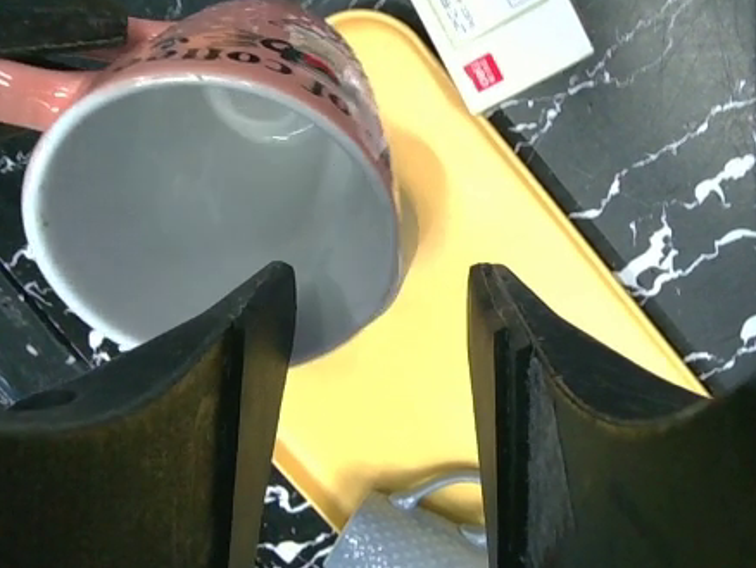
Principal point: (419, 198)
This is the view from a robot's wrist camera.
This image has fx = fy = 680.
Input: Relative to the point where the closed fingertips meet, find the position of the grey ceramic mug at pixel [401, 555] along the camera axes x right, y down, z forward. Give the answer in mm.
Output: -1, 163, 190
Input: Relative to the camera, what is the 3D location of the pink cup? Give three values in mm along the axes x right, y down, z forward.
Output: -51, -12, 173
